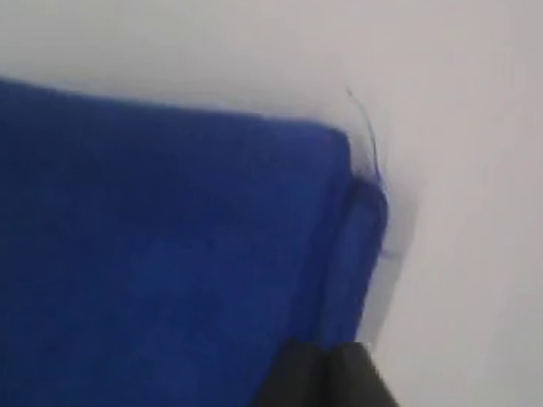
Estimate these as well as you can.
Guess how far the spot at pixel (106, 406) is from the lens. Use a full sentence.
Along the camera's viewing axis, the spot at pixel (106, 406) is 197 mm out.
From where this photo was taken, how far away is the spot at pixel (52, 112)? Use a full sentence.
Along the camera's viewing axis, the spot at pixel (52, 112) is 202 mm out.
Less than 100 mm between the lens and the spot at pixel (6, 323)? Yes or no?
no
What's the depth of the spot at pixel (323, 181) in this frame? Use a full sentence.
The image puts the spot at pixel (323, 181) at a depth of 189 mm.
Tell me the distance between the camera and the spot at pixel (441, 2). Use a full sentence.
Looking through the camera, the spot at pixel (441, 2) is about 201 mm away.
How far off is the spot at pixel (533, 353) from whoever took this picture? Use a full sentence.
From the viewpoint of this photo, the spot at pixel (533, 353) is 196 mm away.
